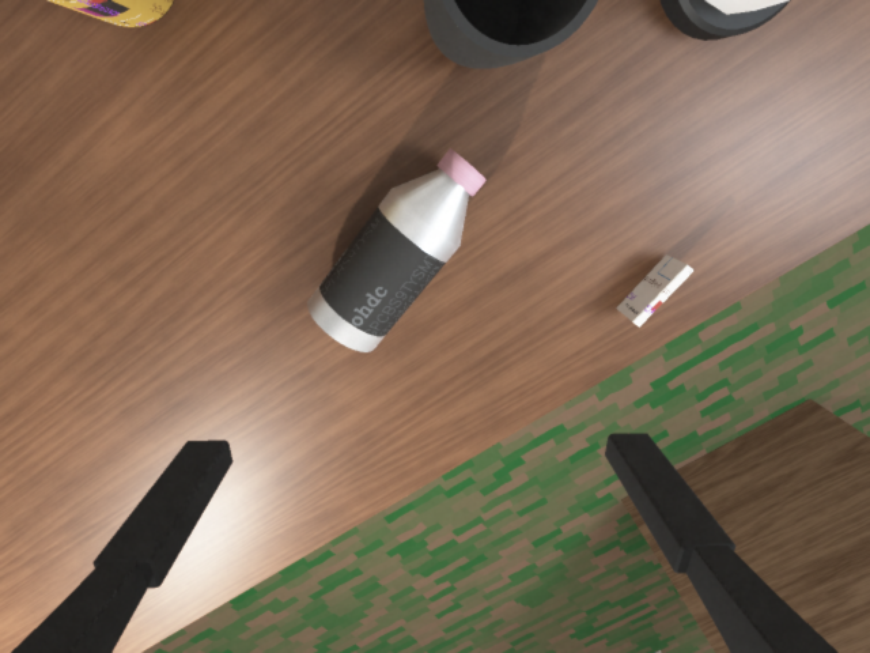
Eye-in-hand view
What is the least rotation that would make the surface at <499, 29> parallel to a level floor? Approximately 0 degrees.
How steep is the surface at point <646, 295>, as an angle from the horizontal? Approximately 89 degrees.
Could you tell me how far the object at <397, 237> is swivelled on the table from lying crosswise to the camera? Approximately 51 degrees.
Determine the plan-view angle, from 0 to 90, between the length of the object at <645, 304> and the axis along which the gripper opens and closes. Approximately 54 degrees.
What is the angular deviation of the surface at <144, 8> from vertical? Approximately 0 degrees.
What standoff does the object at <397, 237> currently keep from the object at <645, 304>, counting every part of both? Approximately 15 cm.
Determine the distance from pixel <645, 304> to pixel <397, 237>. Approximately 20 cm.
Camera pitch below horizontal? Approximately 64 degrees.
